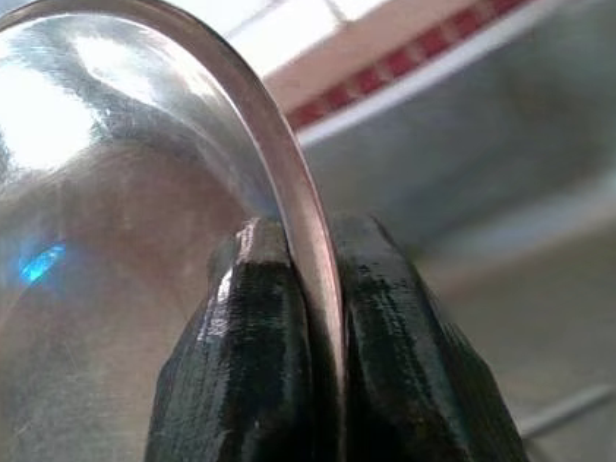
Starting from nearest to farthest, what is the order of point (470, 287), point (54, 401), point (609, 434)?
1. point (54, 401)
2. point (609, 434)
3. point (470, 287)

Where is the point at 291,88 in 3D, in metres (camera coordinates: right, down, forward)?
(-0.011, -0.090, 0.370)

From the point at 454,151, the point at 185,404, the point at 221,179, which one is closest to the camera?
the point at 185,404

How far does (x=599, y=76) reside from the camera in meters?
0.29

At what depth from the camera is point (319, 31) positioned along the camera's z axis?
15.05 inches

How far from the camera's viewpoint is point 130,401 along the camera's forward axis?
129mm

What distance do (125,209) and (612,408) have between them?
0.26 m

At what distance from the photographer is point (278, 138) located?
85 mm

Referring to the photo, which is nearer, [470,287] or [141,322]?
[141,322]

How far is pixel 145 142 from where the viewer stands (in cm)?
13.5

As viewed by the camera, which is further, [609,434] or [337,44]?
[337,44]

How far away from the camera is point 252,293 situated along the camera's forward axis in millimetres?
71

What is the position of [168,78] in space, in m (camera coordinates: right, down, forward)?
(-0.028, -0.031, 0.115)

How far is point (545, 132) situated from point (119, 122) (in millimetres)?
255

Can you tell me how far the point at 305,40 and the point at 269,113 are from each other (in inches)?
12.55

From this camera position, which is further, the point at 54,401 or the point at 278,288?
the point at 54,401

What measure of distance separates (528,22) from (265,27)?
170 mm

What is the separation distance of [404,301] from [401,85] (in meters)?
0.25

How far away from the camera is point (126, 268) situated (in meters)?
0.14

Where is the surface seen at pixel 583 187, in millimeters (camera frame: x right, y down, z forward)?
(155, -25, 349)

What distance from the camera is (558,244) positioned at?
14.26 inches

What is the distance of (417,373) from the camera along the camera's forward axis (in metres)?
0.06

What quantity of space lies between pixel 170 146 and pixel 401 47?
0.23 metres
